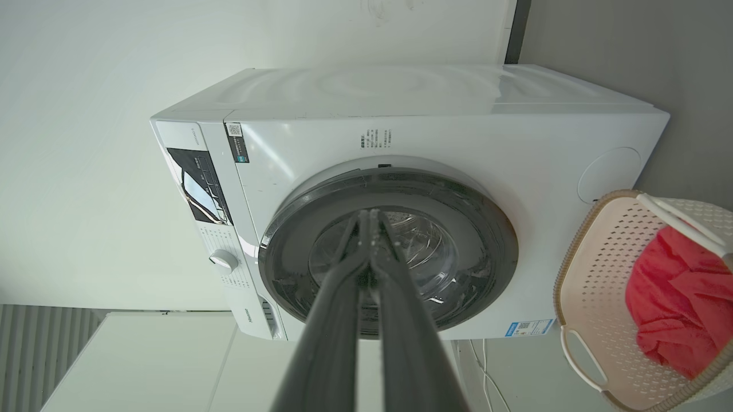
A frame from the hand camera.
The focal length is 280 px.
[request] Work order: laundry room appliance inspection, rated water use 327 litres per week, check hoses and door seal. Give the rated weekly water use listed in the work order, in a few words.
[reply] 327 litres per week
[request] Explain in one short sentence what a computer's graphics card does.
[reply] A graphics card processes and renders the images shown on a computer's display.
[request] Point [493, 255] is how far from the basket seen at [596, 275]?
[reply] 206 mm
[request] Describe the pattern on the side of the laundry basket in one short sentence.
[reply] The basket's side is dotted with rows of small holes.
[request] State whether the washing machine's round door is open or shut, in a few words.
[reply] It is shut.
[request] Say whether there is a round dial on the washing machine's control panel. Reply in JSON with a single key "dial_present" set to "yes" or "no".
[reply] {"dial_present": "yes"}
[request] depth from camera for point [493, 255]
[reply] 525 mm
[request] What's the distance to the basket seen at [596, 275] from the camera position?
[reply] 524 mm
